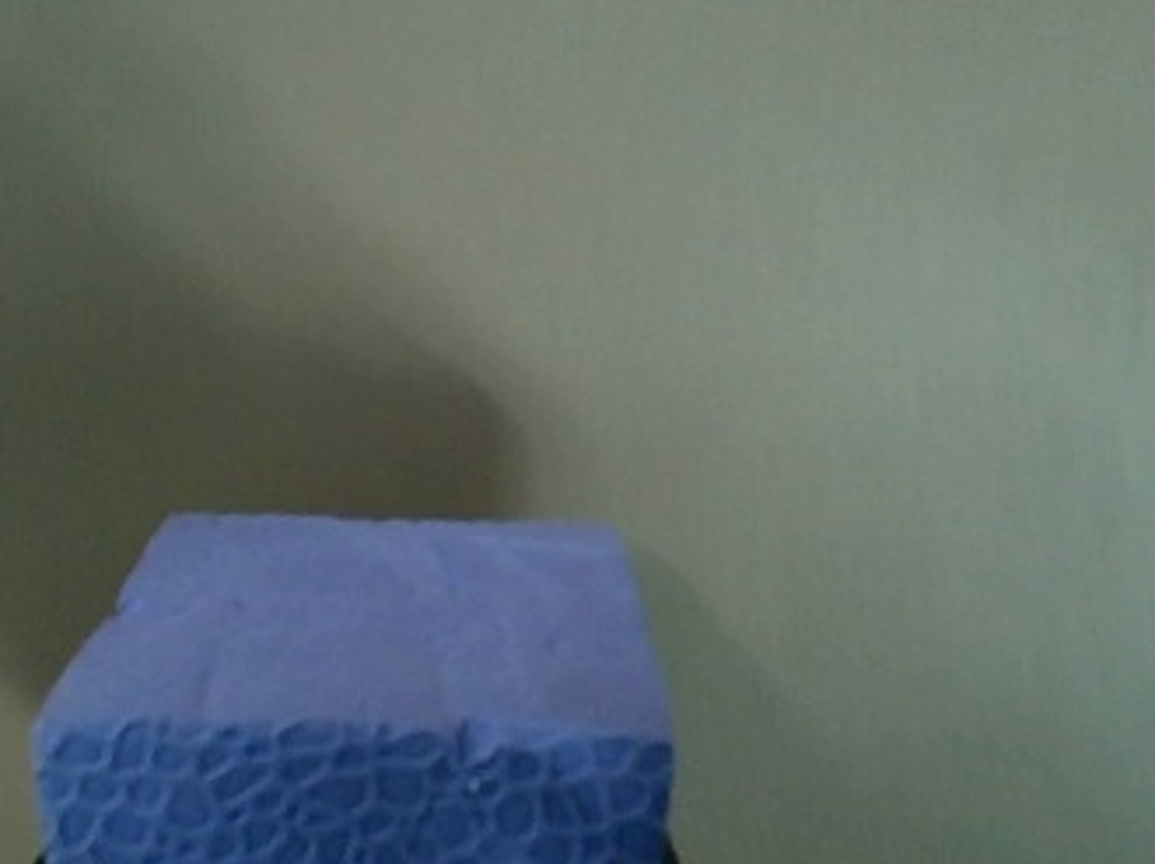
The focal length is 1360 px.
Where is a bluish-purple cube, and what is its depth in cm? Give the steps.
Location: (358, 757)
Opposite edges: (47, 860), (663, 860)
Span in pixels = 663 - 47 = 616 px
Actual span: about 5.6 cm
Depth = focal length * actual span / span in pixels = 1360 * 5.6 / 616 = 12.4 cm
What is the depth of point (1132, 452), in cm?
19.3
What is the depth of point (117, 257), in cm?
19.2
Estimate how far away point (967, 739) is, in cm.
20.4
